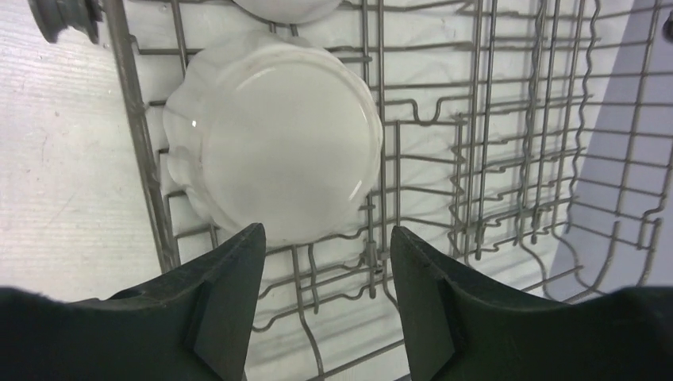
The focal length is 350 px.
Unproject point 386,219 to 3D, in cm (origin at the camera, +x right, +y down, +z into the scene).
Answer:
(4.6, 2.6, 30.6)

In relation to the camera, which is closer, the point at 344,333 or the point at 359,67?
the point at 359,67

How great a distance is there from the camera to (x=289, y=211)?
0.207 m

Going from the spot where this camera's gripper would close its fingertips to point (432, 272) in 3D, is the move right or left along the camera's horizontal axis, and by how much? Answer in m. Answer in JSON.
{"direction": "right", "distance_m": 0.029}

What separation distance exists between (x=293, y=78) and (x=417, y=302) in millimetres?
135

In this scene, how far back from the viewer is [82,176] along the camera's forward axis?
20.4 cm

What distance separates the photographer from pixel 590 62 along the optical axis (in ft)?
1.209

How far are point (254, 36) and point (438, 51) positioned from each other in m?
0.168

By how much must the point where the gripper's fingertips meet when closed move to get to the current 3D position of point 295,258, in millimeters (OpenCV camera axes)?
(-28, 36, 126)

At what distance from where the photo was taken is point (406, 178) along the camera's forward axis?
0.307m

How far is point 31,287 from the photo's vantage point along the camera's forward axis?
206 mm

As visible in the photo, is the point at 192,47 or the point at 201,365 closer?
the point at 201,365

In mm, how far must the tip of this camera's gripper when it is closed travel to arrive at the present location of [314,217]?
67

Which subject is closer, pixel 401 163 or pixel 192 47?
pixel 192 47

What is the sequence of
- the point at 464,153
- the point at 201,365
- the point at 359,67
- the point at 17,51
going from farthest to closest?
1. the point at 464,153
2. the point at 359,67
3. the point at 17,51
4. the point at 201,365

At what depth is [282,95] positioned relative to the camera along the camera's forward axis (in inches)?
7.35

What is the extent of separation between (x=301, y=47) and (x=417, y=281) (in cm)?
14.1

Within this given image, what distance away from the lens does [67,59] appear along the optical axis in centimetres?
18.7

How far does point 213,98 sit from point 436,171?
0.215m

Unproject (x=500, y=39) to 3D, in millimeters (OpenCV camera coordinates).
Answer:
(152, -137, 311)

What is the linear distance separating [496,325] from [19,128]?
9.59 inches

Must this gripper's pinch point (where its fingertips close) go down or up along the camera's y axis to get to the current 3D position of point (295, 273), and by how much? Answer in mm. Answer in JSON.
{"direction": "down", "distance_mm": 50}

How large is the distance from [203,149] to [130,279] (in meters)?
0.117

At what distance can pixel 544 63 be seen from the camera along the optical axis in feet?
1.130

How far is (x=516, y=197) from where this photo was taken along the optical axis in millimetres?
376

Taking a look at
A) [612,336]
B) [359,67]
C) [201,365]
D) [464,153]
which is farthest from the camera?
[464,153]

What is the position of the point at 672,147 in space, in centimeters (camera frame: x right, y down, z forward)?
(39.3, -4.9, 39.5)
